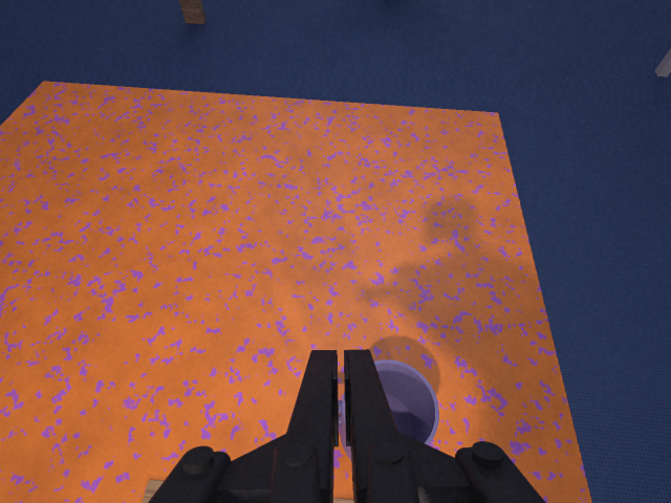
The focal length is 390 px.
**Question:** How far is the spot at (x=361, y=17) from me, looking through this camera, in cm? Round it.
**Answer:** about 219 cm

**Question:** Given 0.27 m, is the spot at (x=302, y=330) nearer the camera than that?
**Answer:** no

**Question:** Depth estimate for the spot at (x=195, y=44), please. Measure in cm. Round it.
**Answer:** about 199 cm

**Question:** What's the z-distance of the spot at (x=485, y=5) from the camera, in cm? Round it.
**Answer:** about 229 cm

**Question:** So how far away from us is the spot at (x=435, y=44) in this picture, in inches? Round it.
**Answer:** about 79 in

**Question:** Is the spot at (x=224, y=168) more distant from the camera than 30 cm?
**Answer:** yes

